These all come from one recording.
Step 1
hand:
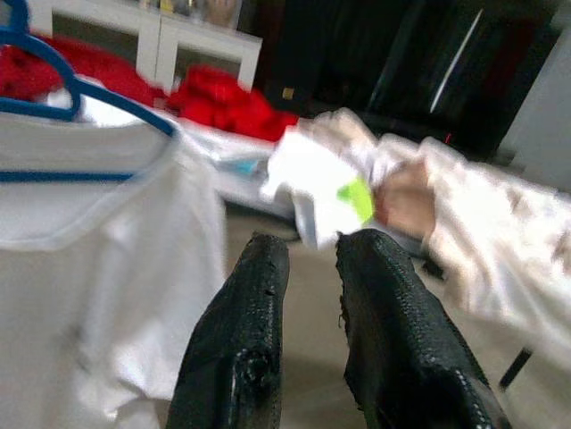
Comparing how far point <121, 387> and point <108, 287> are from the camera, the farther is point <121, 387>.
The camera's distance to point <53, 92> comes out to 481 mm.
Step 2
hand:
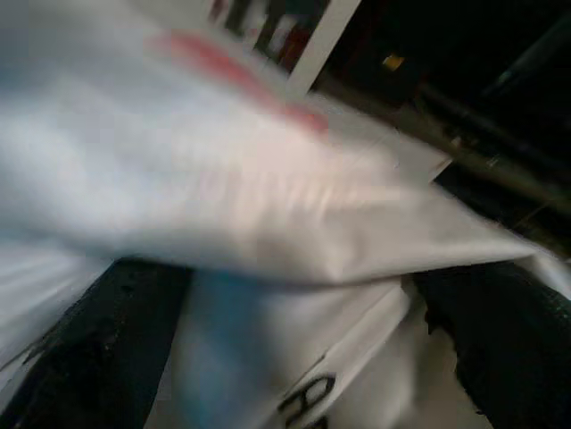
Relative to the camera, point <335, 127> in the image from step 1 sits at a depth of 739 mm.
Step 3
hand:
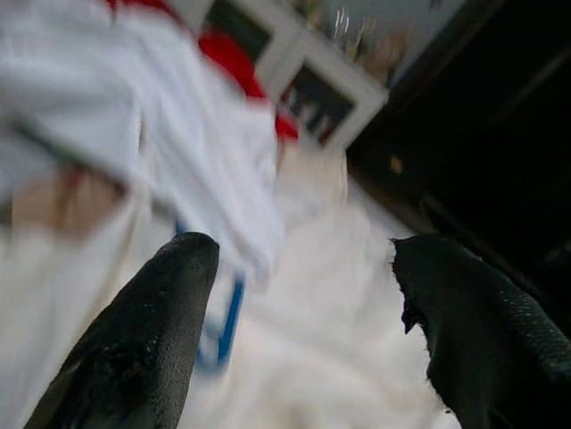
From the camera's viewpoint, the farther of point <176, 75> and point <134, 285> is point <176, 75>.
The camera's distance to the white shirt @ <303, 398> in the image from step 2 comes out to 84 mm.
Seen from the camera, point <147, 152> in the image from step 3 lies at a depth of 256 mm.
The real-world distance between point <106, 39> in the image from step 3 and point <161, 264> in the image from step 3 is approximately 259 mm.
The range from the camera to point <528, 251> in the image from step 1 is 426 mm.
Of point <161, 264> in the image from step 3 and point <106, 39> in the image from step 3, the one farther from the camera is point <106, 39> in the image from step 3.
